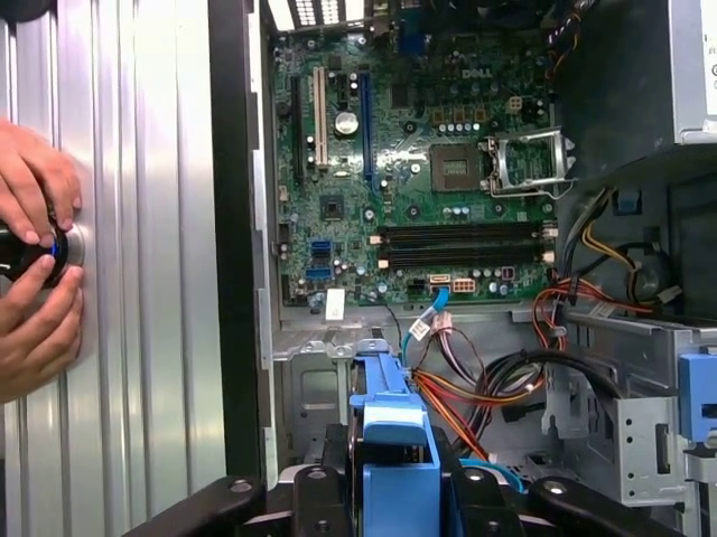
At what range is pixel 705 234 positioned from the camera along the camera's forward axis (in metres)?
0.356

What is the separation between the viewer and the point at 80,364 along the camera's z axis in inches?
16.33

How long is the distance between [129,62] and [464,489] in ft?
1.525

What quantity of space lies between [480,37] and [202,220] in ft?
0.994

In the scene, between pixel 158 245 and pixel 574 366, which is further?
pixel 158 245

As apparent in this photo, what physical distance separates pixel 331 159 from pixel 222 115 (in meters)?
0.167

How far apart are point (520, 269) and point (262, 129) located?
0.257 meters

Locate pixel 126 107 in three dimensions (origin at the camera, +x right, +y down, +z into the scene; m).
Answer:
(-0.219, -0.157, 0.414)

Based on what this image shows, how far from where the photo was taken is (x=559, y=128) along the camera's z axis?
366mm

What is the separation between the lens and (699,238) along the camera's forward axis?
36.2cm

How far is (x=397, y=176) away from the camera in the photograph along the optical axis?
0.395 metres

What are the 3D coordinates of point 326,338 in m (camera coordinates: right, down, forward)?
(-0.021, 0.043, 0.295)

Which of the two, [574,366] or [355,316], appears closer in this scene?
[574,366]

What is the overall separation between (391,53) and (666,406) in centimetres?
34.2

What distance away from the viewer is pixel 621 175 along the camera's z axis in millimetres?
326

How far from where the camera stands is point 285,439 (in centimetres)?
39.6

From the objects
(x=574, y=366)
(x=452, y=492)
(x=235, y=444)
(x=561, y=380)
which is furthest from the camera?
(x=561, y=380)

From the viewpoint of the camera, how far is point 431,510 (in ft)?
0.375

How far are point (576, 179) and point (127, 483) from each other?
1.604 feet

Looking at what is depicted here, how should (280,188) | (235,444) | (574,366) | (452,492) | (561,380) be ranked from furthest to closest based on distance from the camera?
1. (280,188)
2. (561,380)
3. (574,366)
4. (235,444)
5. (452,492)

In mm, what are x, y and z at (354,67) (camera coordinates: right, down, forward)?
(-3, -186, 396)

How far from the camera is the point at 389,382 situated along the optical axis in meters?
0.165
